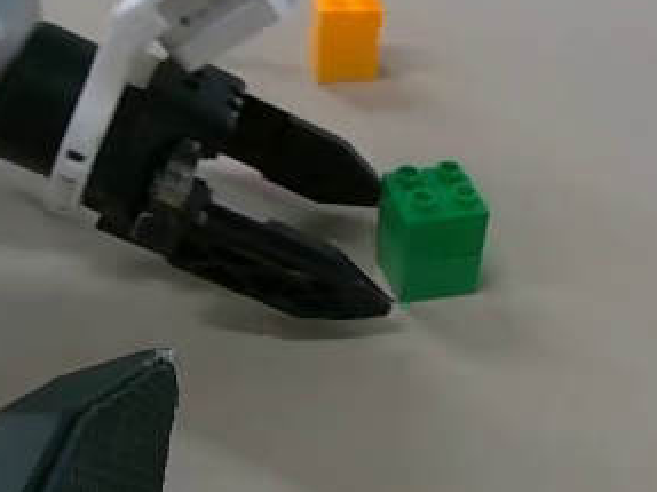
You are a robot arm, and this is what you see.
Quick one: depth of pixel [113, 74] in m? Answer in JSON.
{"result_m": 0.274}

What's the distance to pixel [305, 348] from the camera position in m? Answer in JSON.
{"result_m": 0.307}

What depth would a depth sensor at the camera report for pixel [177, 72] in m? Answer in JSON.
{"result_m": 0.286}

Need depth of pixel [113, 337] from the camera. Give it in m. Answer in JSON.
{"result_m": 0.308}

